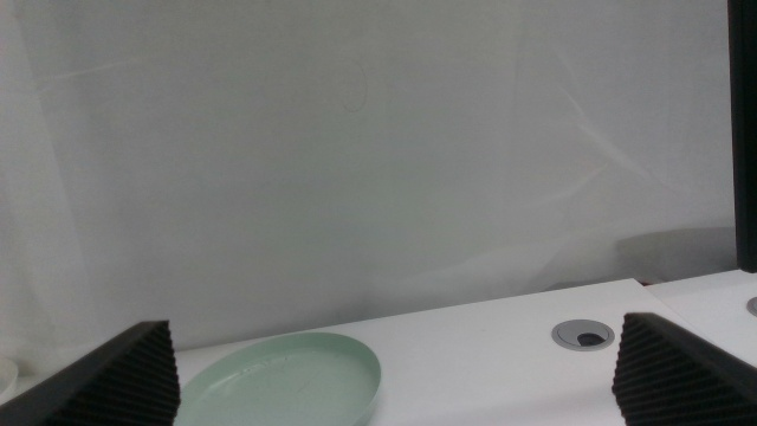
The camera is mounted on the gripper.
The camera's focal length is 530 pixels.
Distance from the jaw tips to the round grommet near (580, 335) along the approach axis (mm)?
344 millimetres

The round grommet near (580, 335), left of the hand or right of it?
right

